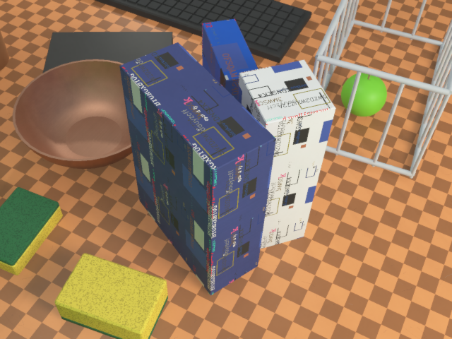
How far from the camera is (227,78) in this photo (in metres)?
0.561

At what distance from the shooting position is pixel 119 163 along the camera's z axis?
711 mm

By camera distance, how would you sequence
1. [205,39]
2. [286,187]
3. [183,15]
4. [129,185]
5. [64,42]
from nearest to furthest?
[286,187], [205,39], [129,185], [64,42], [183,15]

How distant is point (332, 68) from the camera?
0.811 meters

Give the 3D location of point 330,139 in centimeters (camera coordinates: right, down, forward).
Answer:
(13.9, -4.0, 74.8)

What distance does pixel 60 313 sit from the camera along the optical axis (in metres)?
0.565

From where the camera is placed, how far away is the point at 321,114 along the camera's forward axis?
1.607ft

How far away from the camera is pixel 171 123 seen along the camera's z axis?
469mm

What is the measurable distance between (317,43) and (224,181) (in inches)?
19.22

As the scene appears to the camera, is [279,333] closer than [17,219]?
Yes

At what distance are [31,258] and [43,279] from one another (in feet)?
0.101

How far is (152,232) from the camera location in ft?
2.121

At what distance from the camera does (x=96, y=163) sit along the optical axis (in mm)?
648

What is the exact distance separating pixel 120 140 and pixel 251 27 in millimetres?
289

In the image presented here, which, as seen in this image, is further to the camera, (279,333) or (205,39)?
(205,39)

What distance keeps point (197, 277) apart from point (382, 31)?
1.718 ft

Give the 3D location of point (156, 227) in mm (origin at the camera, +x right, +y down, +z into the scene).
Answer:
(-80, 66, 651)
